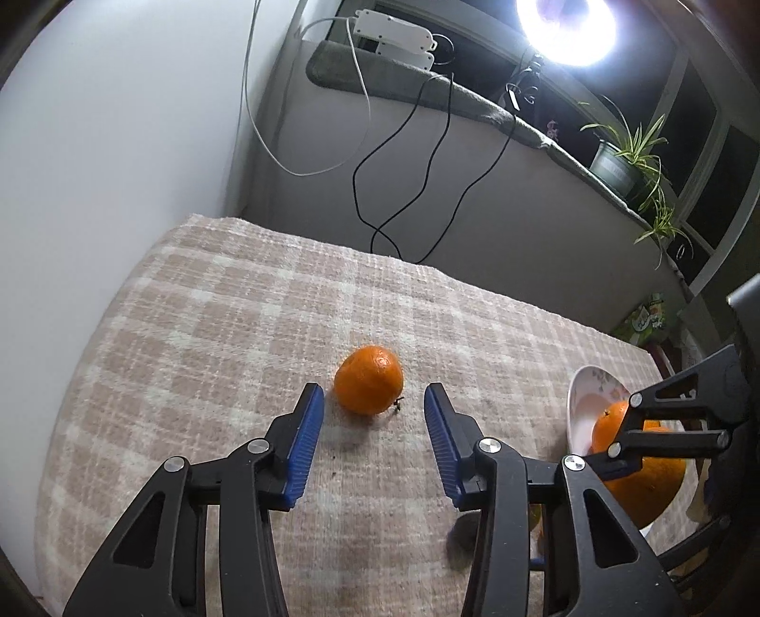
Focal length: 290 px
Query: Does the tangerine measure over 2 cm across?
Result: yes
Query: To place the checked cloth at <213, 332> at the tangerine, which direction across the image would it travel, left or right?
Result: right
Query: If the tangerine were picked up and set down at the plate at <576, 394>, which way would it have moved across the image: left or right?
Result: right
